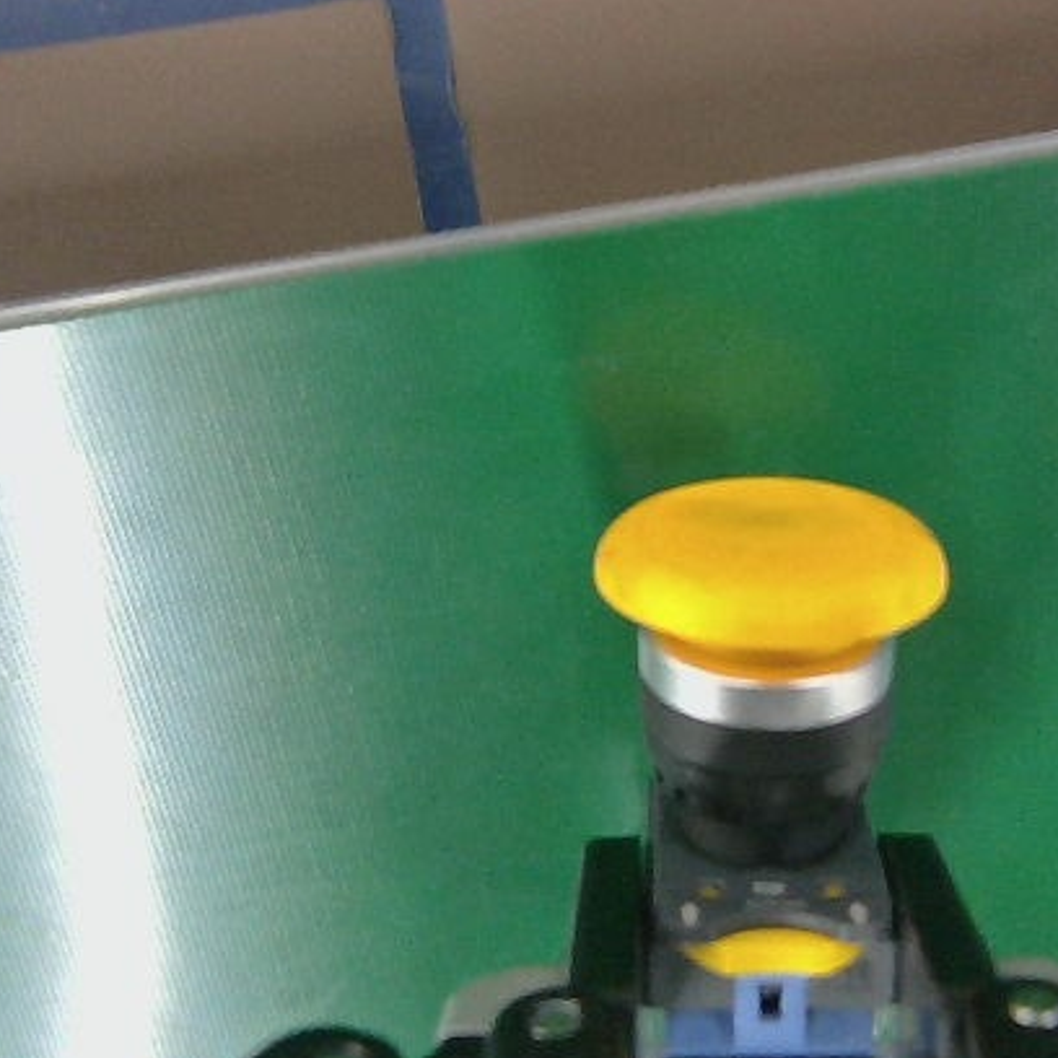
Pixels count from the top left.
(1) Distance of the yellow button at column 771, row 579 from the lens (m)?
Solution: approx. 0.139 m
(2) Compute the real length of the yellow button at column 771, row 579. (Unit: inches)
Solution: approx. 1.6 in
